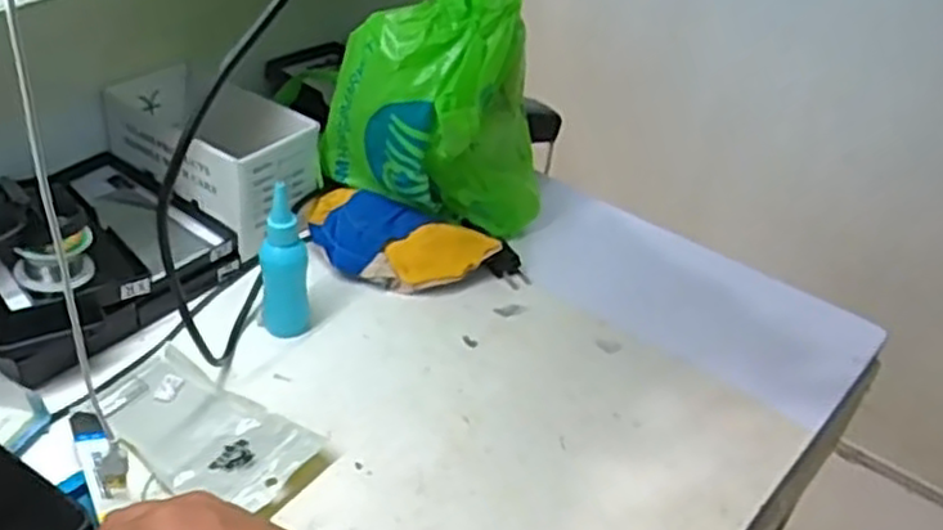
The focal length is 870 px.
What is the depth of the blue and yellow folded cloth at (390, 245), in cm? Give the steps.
Endpoints: (305, 205), (481, 267)
Real size ≈ 15.7 cm
Size in pixels = √((481 − 305)² + (267 − 205)²) = 187 px
Distance = focal length × real size ÷ size in pixels = 870 × 15.7 ÷ 187 = 73.0 cm
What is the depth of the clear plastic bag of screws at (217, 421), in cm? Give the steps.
Endpoints: (116, 386), (296, 494)
Real size ≈ 14.0 cm
Size in pixels = √((296 − 116)² + (494 − 386)²) = 210 px
Distance = focal length × real size ÷ size in pixels = 870 × 14.0 ÷ 210 = 58.0 cm
